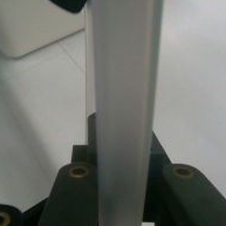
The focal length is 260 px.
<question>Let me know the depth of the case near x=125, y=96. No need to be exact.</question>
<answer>6 centimeters</answer>
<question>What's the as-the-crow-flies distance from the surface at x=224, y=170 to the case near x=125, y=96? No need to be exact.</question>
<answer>19 centimeters</answer>
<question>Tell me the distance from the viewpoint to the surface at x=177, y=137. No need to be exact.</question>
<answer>24 centimeters</answer>
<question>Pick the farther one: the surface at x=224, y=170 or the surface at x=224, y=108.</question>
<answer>the surface at x=224, y=108</answer>
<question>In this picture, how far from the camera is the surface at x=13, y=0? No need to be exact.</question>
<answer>25 centimeters</answer>
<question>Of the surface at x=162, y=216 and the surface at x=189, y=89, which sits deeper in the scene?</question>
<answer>the surface at x=189, y=89</answer>
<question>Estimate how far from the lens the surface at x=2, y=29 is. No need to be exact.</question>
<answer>27 centimeters</answer>
